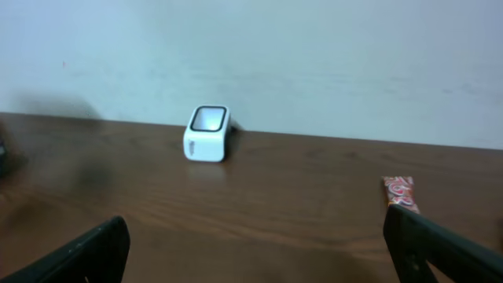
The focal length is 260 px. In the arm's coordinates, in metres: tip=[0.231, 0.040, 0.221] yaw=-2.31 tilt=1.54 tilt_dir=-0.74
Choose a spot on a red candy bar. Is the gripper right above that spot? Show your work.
Red candy bar: pixel (398, 185)
Going straight down, the gripper lands: below the picture
Error right in the picture ≈ 0.250 m
Error up in the picture ≈ 0.286 m
Picture right, in the arm's axes = (cos(yaw), sin(yaw)) = (cos(-2.31), sin(-2.31)) = (-0.674, -0.739)
Picture up, in the arm's axes = (-sin(yaw), cos(yaw)) = (0.739, -0.674)
Move = error right × picture right + error up × picture up = 0.250 × (-0.674, -0.739) + 0.286 × (0.739, -0.674) = (0.043, -0.378) m
Target = tip + move = (0.231, 0.040) + (0.043, -0.378) = (0.274, -0.338) m
Length of the move = √(0.043² + (-0.378)²) = 0.380 m
Lined up (within 0.02 m)? 0.380 ≥ 0.02, so no
